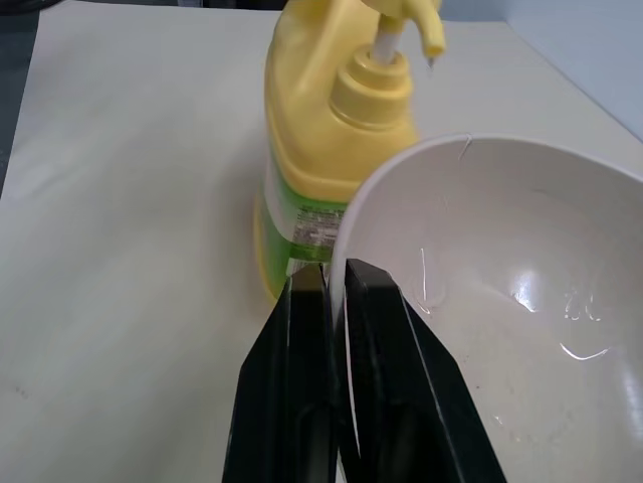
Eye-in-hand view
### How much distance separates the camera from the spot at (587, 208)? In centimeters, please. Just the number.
14.1

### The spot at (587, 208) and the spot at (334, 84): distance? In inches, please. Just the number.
4.0

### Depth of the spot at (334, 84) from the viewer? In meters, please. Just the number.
0.146

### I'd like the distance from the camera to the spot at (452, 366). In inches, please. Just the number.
2.5

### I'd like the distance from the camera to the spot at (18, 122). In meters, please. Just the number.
0.323

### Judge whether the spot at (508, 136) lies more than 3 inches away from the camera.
Yes

